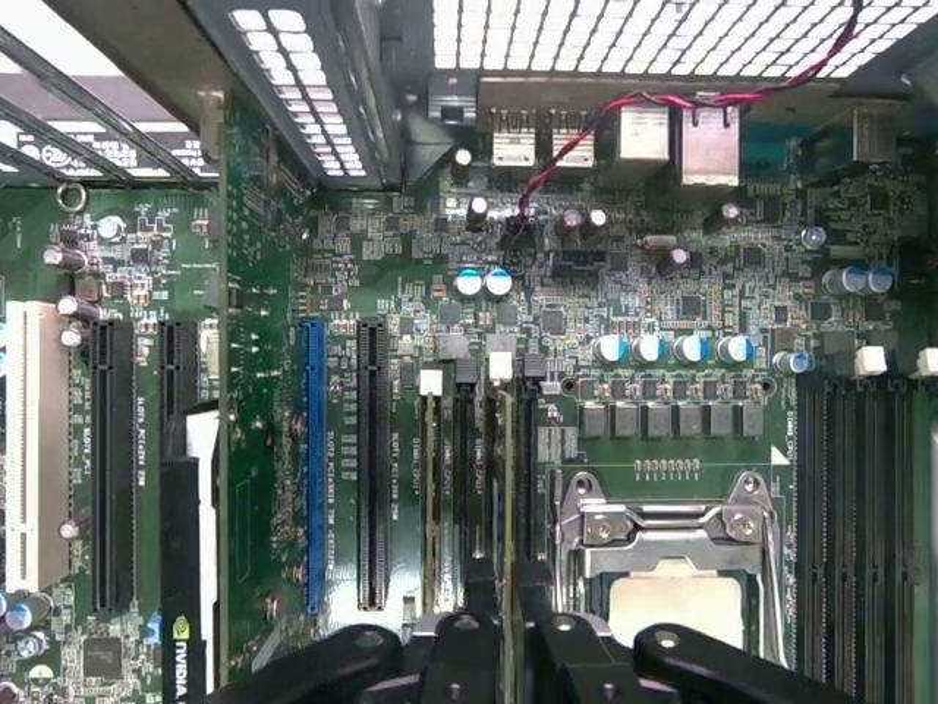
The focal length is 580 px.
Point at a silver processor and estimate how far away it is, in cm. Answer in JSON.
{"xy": [666, 607], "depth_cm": 18.3}
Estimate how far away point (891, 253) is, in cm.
19.4
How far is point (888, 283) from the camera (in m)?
0.185
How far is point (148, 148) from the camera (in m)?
0.155
